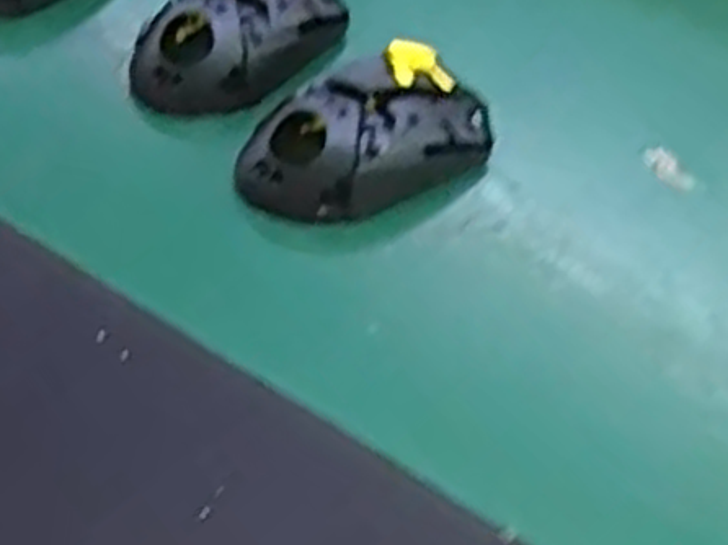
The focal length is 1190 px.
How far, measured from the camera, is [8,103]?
605 millimetres

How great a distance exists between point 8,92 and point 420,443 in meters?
0.277

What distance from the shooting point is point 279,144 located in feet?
1.679

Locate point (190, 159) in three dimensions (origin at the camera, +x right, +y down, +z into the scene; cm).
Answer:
(-9.1, -5.9, 61.7)

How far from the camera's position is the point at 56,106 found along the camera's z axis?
607mm

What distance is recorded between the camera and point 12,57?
59.6 cm

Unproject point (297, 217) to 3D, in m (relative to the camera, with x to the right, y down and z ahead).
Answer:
(-0.028, -0.023, 0.503)

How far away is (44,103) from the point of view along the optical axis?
60.6 cm

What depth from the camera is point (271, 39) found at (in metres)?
0.550

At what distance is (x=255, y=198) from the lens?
503 mm

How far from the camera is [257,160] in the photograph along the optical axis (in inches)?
20.01

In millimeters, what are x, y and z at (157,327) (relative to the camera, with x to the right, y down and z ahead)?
(-78, 21, 445)

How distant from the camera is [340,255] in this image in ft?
1.756
